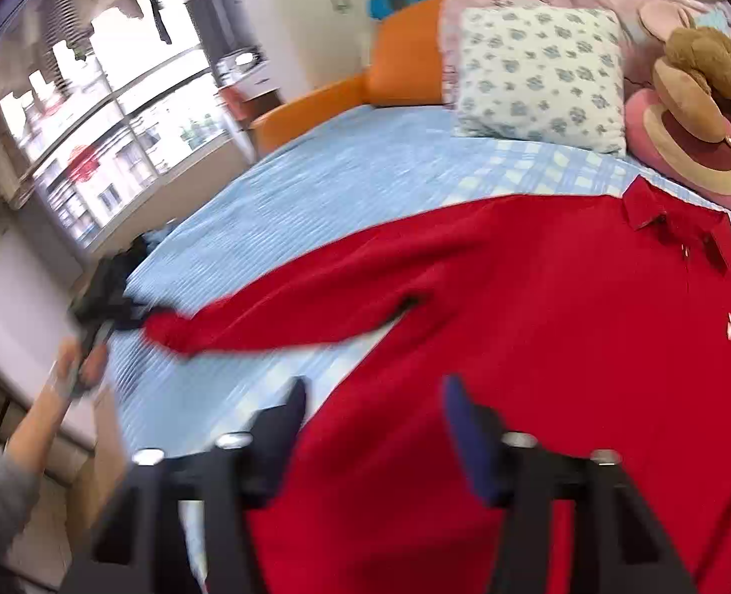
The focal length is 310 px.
Query: is the surface at 628,177 further away than 20 centimeters from cam
(yes/no)
Result: yes
Query: Estimate the distance that separates the surface at 272,70 and the surface at 377,464. Tell me briefly.
Result: It comes to 159.0 centimeters.
Query: Taking depth into account, what's the distance between the surface at 628,177 and the surface at 620,367? Tell me briefly.
Result: I get 40.4 centimeters.
Query: Work out how far the surface at 383,133 is from the surface at 294,113. Tell me briefly.
Result: About 33.2 centimeters apart.
Query: The surface at 272,70 and the surface at 383,133: which one is nearer to the camera? Tell me briefly.
Result: The surface at 383,133.
Query: Which object, the surface at 294,113 or the surface at 620,367, has more distance to the camera? Tell me briefly.
Result: The surface at 294,113.
Query: The surface at 377,464 vs the surface at 205,314: is the first one farther from the camera? (yes/no)
Result: no
